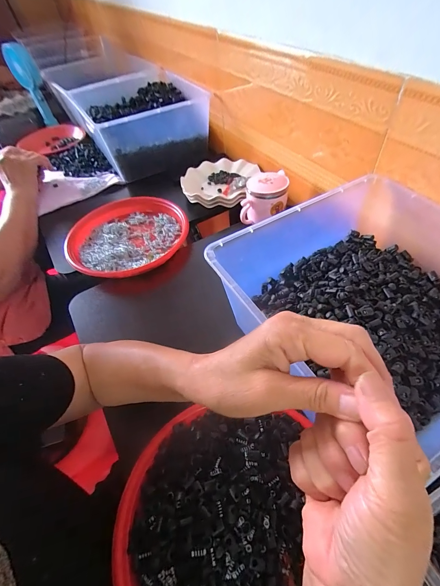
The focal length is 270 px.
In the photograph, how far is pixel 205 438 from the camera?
1.009 ft

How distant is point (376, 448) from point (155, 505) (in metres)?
0.251

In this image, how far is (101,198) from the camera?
29.14 inches

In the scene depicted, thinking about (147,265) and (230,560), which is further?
(147,265)

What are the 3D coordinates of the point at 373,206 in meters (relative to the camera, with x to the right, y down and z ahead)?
(0.243, -0.135, 0.430)

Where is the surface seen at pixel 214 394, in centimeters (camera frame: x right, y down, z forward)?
(-0.3, 6.7, 17.5)

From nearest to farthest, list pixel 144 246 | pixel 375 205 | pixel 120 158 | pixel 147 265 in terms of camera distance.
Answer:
pixel 375 205
pixel 147 265
pixel 144 246
pixel 120 158

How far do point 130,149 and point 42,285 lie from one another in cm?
43.7

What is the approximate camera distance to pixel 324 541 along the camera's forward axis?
0.138m

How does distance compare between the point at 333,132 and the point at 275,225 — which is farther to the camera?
the point at 333,132

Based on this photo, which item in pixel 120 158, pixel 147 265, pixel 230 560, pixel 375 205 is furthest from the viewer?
pixel 120 158

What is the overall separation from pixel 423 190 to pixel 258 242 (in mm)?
239

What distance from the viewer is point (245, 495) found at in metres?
0.270

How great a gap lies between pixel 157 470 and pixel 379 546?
24.4cm

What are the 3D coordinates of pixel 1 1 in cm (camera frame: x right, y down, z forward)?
(-110.7, -147.9, 155.7)

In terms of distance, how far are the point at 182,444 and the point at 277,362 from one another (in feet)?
0.685

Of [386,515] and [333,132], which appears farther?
[333,132]

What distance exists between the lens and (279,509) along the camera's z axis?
0.257m

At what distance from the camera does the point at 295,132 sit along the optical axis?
55.9 centimetres

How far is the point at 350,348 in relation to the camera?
0.151 meters

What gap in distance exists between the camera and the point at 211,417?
0.322 meters

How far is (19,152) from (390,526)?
905mm

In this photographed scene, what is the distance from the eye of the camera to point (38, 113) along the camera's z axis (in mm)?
1047
